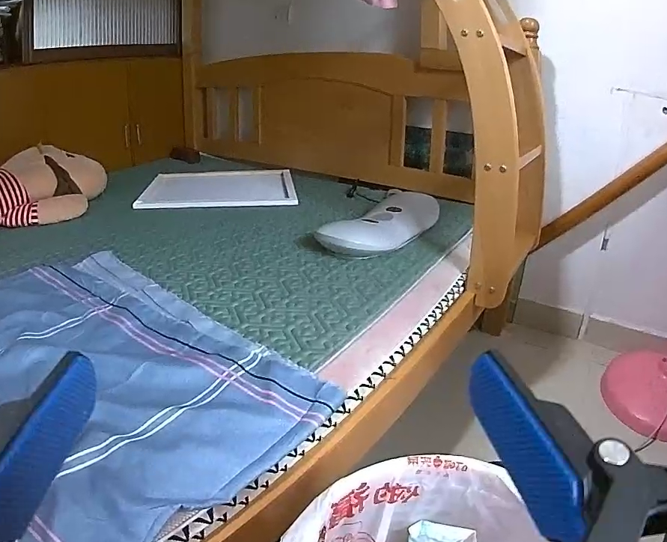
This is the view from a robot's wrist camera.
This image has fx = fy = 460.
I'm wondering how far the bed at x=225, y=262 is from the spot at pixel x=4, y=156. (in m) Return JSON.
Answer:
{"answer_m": 1.060}
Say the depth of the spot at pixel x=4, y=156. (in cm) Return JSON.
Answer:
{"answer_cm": 129.1}
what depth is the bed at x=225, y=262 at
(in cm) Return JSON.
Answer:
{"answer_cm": 95.0}
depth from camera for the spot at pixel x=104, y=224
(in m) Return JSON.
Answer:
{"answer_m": 1.119}
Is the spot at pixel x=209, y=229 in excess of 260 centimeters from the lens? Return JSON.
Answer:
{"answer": false}
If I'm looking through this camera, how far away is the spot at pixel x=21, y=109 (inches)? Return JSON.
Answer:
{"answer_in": 51.2}
